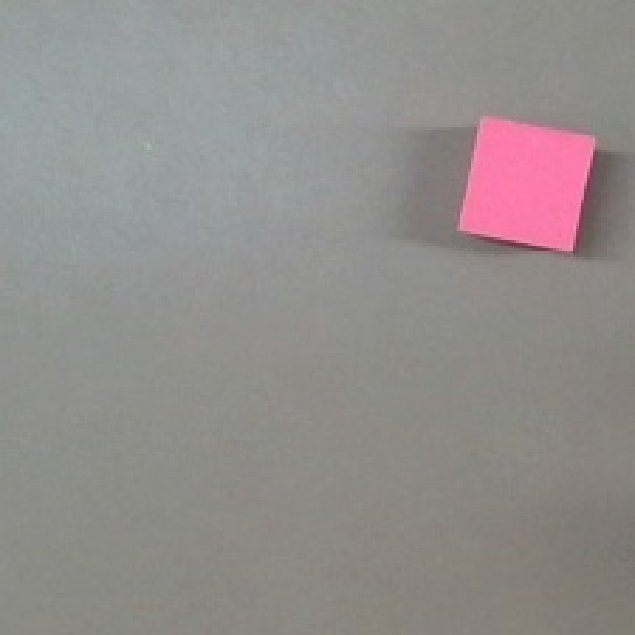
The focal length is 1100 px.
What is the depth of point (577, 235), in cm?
62.0
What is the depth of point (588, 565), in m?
0.64
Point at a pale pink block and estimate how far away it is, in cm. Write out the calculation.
Position in the image: (529, 170)
Endpoints: (515, 241), (538, 127)
Size in pixels = √((538 − 515)² + (241 − 127)²) = 116 px
True size ≈ 5.9 cm
Distance from the camera = focal length × true size / size in pixels = 1100 × 5.9 / 116 = 55.9 cm
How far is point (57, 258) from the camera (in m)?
0.63
